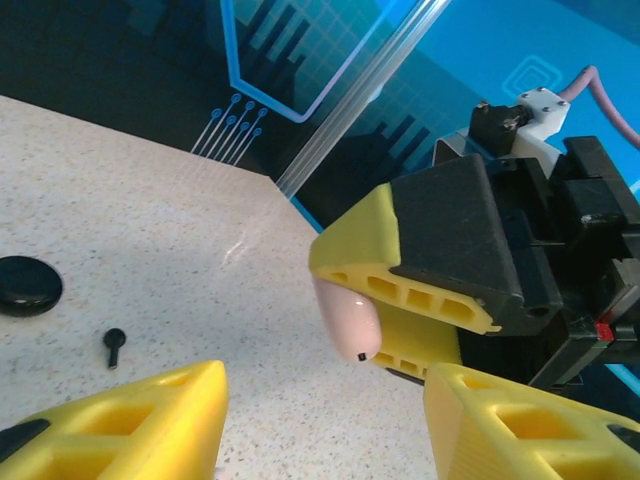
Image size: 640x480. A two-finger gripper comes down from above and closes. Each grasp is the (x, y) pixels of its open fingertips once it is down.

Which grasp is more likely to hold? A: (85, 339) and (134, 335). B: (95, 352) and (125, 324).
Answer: A

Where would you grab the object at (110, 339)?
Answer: [[91, 346], [134, 346]]

